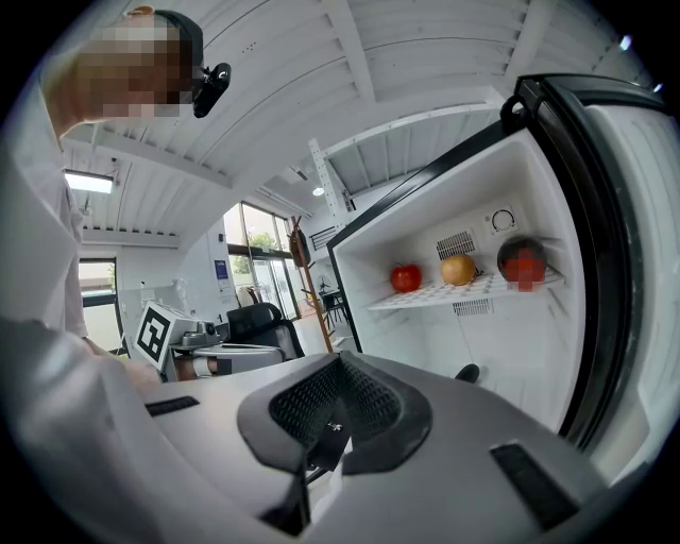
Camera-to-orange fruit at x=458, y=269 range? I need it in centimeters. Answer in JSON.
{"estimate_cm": 24.7}

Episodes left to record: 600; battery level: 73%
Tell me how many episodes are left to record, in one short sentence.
There are 600 episodes left to record.

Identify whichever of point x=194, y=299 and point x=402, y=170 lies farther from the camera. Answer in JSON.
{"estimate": "point x=194, y=299"}

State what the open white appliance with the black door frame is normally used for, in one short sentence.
It is normally used to keep food and drinks cold.

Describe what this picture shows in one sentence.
A wide-angle view over a grey gripper shows an open fridge with round, fruit-like items on its shelf, in a bright room with a white ceiling, a black office chair and a wooden coat stand.

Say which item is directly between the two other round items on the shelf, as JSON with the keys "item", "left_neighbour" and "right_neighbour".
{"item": "yellow-orange round item", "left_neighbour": "red round item", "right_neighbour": "dark round item with a reddish front"}

